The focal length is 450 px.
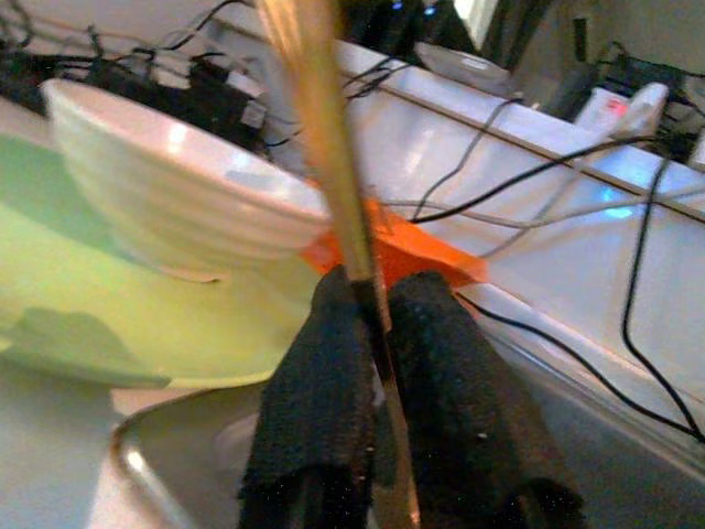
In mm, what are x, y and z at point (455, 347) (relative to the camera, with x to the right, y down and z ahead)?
(16, 14, 68)

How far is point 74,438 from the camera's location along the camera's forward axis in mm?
131

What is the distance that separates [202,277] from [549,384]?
0.34 metres

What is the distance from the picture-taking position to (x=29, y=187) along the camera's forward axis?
24.6cm

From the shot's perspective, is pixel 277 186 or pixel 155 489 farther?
pixel 277 186

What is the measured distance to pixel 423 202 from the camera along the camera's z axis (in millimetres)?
569

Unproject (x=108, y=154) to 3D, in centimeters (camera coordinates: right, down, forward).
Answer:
(-9.9, -4.2, 17.9)

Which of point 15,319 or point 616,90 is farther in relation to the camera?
point 616,90

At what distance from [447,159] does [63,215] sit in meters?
0.45

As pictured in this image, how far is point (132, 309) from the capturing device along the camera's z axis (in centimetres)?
19.4

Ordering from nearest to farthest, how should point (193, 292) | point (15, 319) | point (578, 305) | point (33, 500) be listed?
point (33, 500) < point (15, 319) < point (193, 292) < point (578, 305)

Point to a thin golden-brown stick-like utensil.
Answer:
[332,165]

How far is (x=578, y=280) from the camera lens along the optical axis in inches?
19.51

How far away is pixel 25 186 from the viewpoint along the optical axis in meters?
0.24

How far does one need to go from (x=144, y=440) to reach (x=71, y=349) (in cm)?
4.5

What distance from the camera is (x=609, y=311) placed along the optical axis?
0.48 meters

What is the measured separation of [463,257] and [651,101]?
26.0cm

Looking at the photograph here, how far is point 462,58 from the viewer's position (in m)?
0.51
